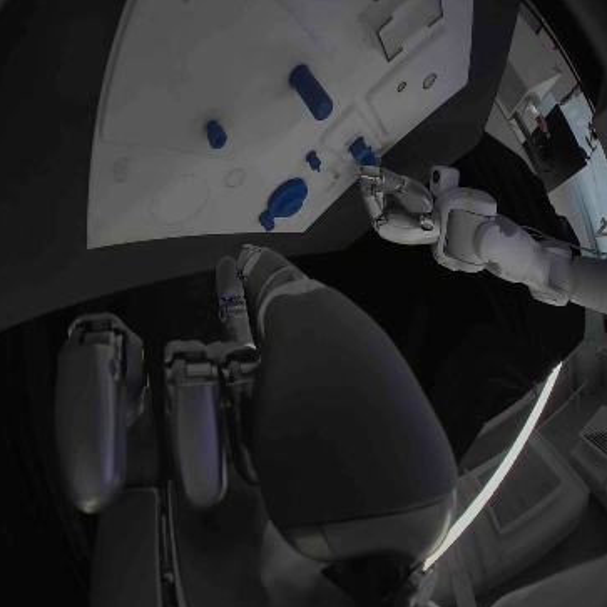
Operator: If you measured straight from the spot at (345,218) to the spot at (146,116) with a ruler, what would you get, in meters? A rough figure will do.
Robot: about 0.51 meters
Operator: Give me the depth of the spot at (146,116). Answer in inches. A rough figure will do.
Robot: about 4 inches
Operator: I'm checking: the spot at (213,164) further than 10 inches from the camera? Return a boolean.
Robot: false
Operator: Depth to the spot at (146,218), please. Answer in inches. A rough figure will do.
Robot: about 7 inches
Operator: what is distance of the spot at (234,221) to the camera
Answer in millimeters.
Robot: about 297 millimeters
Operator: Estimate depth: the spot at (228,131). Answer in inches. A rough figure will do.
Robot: about 6 inches
